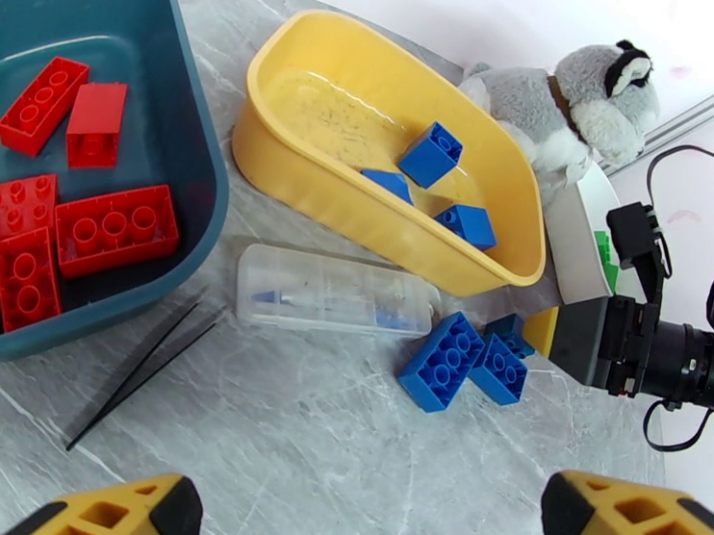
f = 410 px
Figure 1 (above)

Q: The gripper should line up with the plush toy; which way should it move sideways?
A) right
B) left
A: A
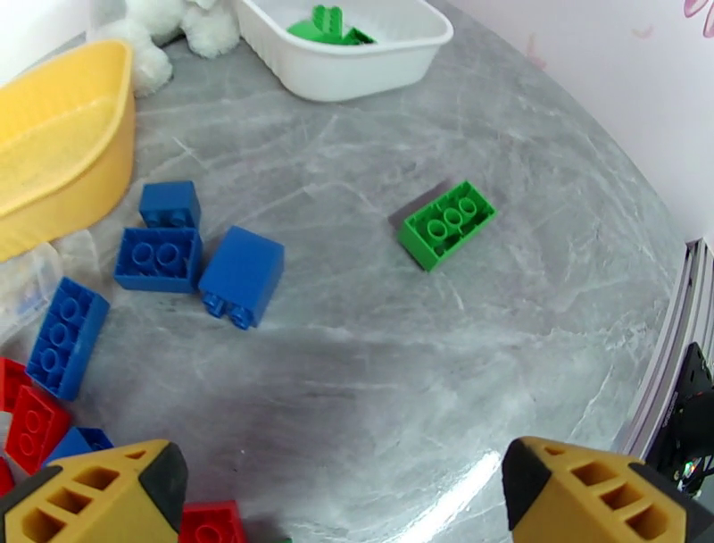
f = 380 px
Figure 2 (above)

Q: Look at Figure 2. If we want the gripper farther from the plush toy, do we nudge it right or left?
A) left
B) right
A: B
